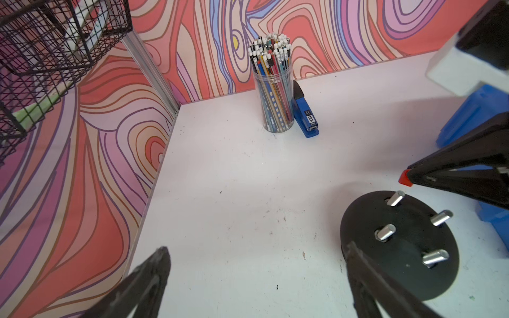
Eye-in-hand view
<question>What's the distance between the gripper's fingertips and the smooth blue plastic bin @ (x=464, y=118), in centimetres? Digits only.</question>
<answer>41.5</answer>
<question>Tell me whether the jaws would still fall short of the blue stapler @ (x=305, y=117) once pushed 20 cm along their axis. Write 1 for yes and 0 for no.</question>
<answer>1</answer>
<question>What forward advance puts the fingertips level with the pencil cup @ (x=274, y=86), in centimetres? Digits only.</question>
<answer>32.3</answer>
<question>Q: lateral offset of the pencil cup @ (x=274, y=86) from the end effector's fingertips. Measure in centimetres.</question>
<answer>3.9 right</answer>
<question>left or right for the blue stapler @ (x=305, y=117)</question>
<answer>right</answer>
